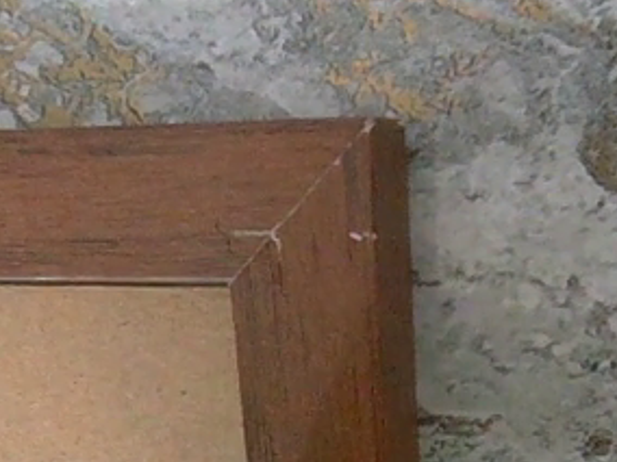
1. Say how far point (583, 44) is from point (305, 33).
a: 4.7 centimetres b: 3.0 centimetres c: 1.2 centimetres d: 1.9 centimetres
b
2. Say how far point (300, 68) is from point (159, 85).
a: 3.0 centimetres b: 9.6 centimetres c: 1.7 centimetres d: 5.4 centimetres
c
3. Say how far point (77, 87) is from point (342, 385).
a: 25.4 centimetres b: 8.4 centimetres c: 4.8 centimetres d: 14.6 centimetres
c
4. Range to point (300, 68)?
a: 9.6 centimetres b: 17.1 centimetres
a
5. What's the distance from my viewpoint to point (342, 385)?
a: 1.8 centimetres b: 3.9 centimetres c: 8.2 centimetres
c
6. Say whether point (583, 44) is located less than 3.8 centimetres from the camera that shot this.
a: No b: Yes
a
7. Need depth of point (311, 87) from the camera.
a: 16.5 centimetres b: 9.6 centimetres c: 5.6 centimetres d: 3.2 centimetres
b
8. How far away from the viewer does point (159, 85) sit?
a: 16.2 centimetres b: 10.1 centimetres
b
